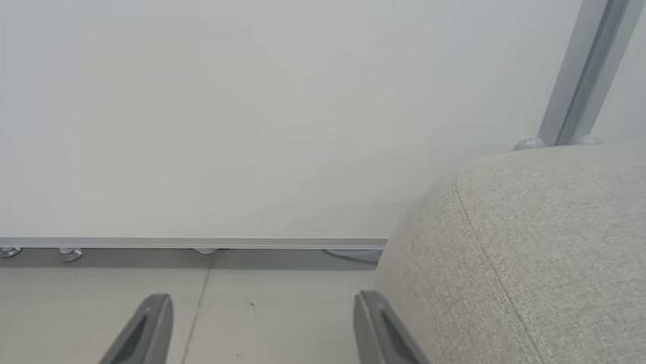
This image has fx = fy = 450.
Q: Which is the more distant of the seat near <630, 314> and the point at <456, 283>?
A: the point at <456, 283>
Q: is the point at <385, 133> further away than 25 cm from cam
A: yes
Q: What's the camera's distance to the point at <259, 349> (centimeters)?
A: 56.9 cm
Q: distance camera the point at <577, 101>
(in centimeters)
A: 62.0 cm
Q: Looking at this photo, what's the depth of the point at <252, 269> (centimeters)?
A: 70.7 cm
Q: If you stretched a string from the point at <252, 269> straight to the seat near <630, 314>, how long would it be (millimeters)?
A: 566 mm
